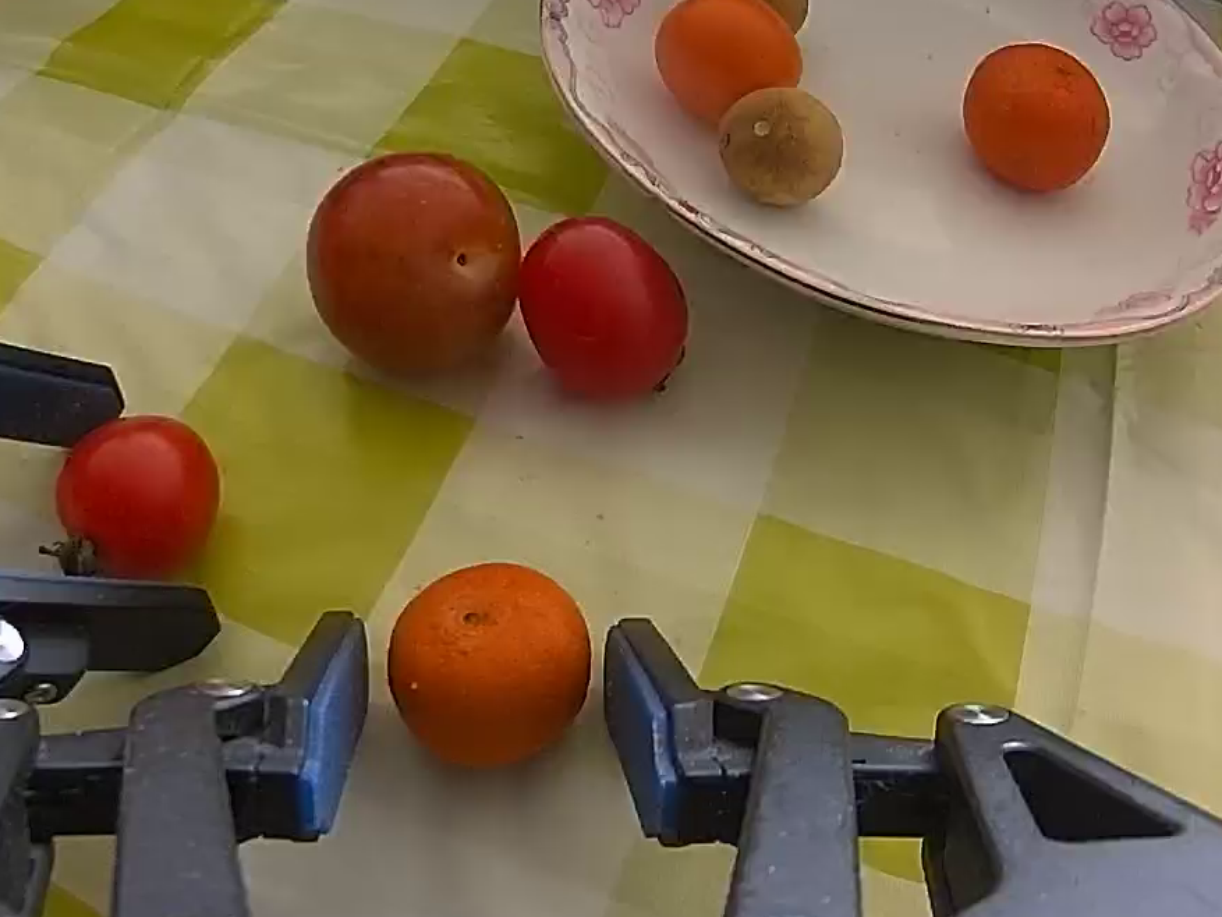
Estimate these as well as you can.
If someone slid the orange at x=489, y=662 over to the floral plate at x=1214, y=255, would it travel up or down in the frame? Up
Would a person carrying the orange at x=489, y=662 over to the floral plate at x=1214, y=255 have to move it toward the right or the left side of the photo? Right
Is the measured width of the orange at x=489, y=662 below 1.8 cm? No
